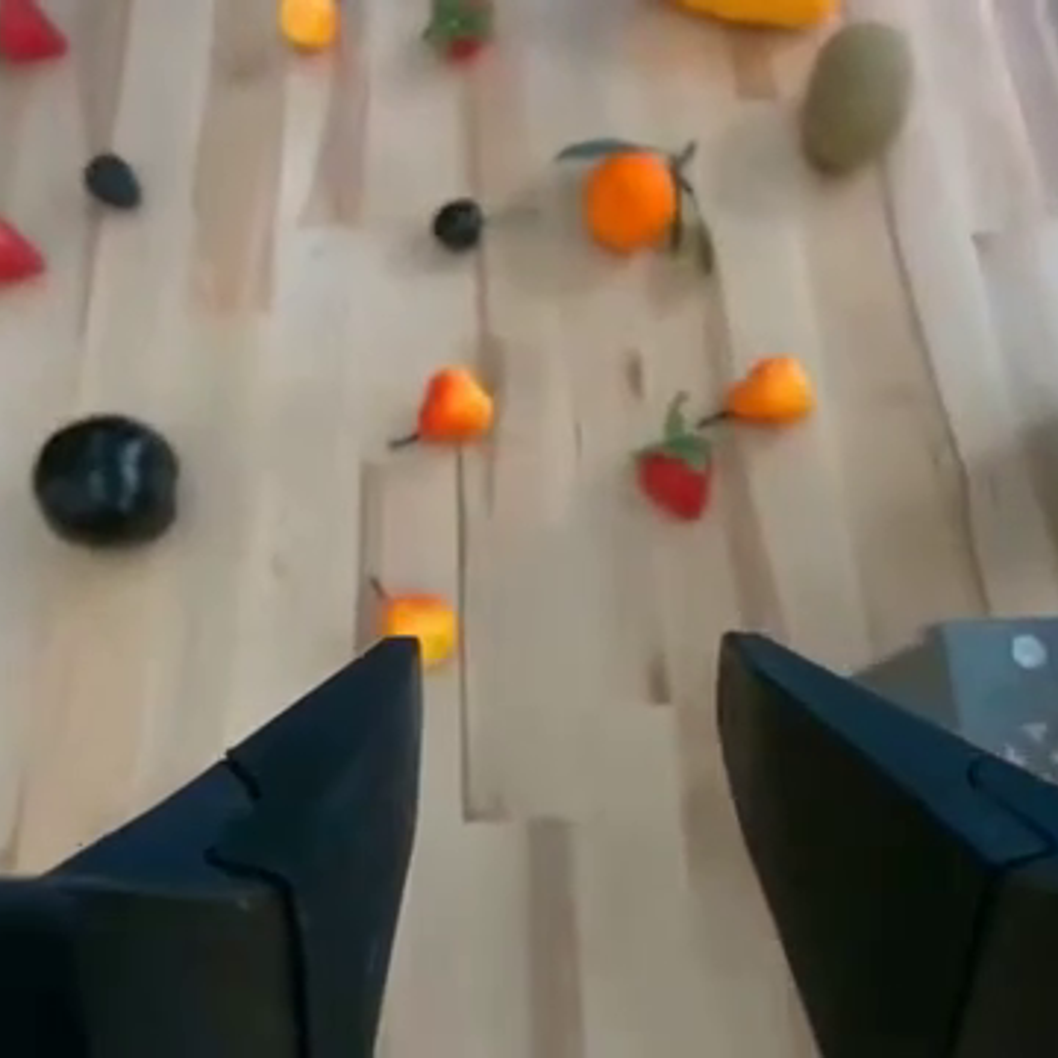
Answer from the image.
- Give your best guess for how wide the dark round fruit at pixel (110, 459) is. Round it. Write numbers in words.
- Six centimetres
